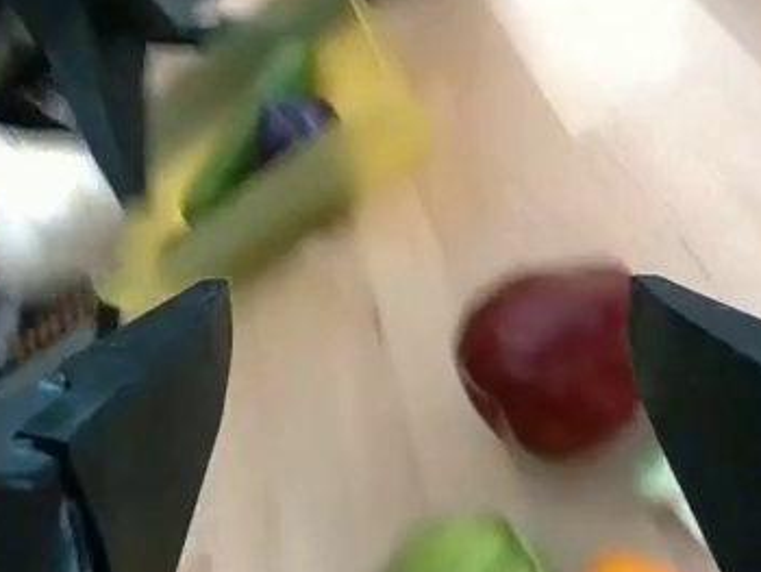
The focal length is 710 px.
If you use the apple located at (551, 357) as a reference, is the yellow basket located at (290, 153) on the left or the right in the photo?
left
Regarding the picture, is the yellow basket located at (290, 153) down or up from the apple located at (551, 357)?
up
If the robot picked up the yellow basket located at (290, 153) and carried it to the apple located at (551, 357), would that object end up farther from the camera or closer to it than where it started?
closer
